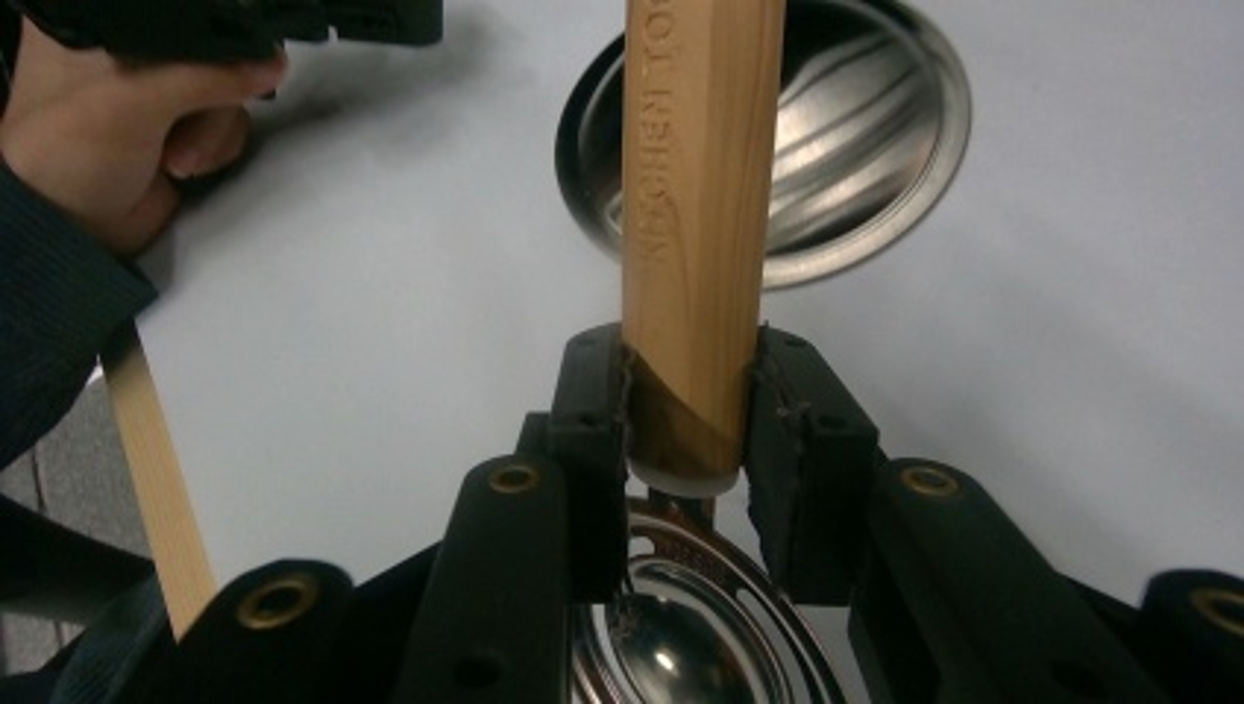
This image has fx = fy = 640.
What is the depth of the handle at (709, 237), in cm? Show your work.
Real span: about 2.0 cm
Endpoints: (624, 231), (764, 242)
Span in pixels = sqrt((764 - 624)^2 + (242 - 231)^2) = 140 px
Distance from the camera = focal length * real span / span in pixels = 640 * 2.0 / 140 = 9.1 cm
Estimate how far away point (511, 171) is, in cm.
25.6
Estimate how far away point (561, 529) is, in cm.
6.5
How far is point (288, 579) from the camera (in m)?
0.060
